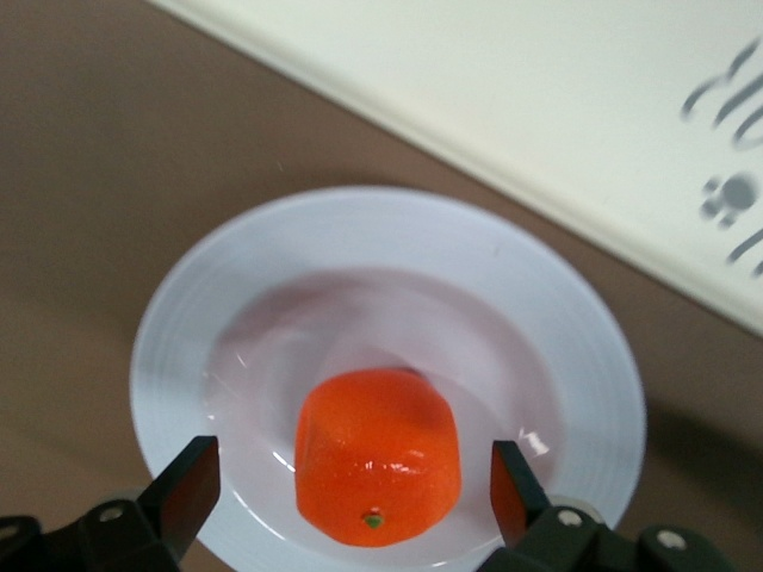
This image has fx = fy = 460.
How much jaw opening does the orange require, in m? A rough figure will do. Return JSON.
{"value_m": 0.06}
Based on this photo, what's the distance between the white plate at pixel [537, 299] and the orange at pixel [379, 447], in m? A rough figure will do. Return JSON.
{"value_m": 0.08}
